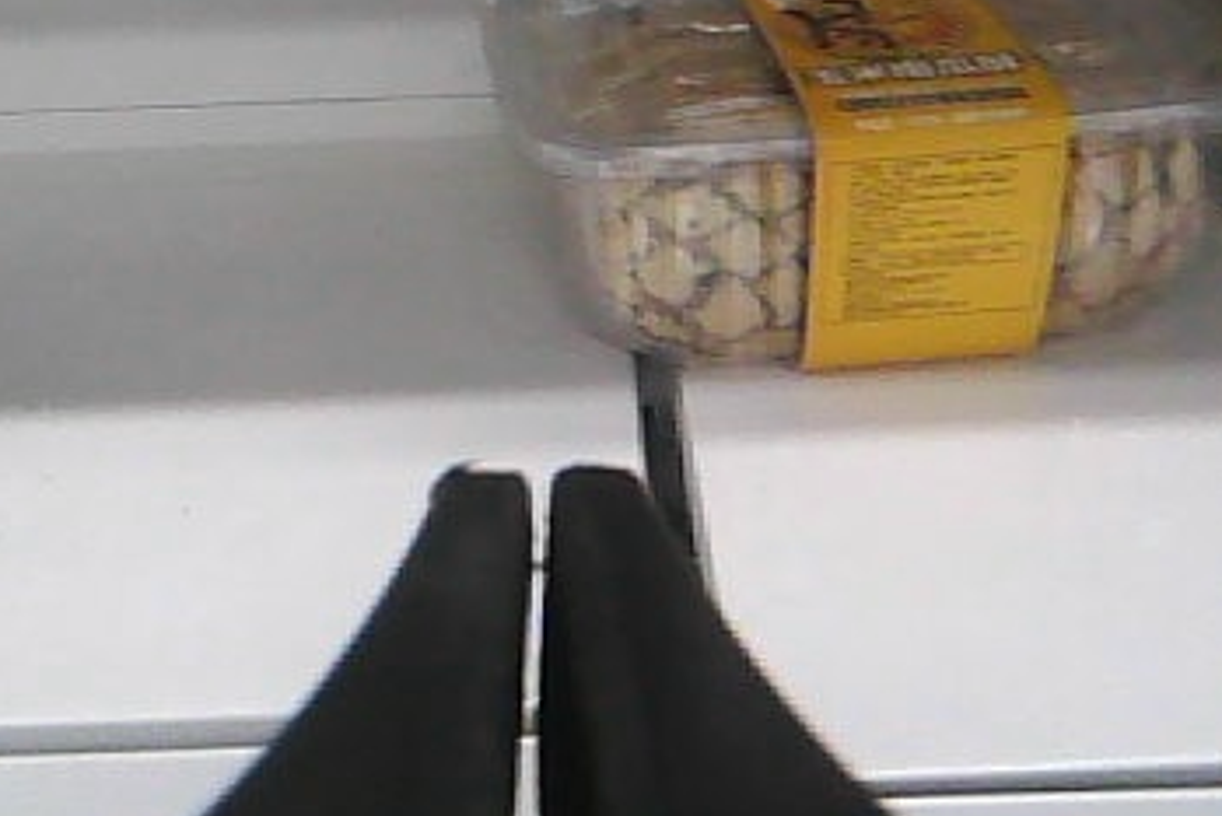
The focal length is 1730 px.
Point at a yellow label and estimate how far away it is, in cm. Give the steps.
Location: (936, 113)
Edge pixels: (818, 173), (1069, 126)
Apparent size = √((1069 − 818)² + (173 − 126)²) = 255 px
True size ≈ 7.2 cm
Depth = focal length × true size ÷ apparent size = 1730 × 7.2 ÷ 255 = 48.8 cm
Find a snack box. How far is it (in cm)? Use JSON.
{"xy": [695, 267], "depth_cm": 52.0}
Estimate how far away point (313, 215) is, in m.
0.675
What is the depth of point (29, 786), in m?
0.417
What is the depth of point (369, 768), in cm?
7.9
